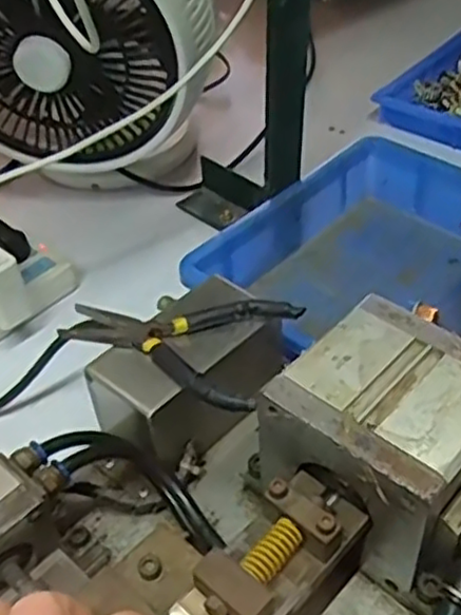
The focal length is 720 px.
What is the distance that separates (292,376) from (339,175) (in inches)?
12.70

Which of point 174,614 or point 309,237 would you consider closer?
point 174,614

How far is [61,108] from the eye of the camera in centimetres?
60.9

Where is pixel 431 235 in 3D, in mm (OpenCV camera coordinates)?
(175, -62, 619)

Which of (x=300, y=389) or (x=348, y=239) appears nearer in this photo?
(x=300, y=389)

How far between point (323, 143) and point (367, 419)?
50.7cm

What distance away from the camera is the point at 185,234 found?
2.149 ft

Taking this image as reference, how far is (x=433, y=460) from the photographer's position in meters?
0.300

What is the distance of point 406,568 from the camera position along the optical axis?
13.03 inches

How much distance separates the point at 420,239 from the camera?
623 millimetres

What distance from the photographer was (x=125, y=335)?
395 millimetres

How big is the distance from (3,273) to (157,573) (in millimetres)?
269

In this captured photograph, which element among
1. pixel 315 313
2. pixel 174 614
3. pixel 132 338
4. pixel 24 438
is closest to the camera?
pixel 174 614

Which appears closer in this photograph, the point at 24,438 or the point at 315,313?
the point at 24,438

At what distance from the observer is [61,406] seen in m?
0.519

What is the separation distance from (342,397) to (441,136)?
1.582 feet

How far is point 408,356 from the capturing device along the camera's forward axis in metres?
0.345

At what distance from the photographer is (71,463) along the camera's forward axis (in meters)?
0.375

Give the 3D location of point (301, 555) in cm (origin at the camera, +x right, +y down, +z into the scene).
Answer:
(3.1, 10.9, 31.6)

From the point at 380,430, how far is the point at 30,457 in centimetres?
16.9

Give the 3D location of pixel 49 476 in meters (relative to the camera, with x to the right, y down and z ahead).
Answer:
(-0.086, 0.080, 0.348)

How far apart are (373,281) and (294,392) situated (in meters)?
0.281

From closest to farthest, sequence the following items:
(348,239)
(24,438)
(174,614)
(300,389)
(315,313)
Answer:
(174,614) → (300,389) → (24,438) → (315,313) → (348,239)
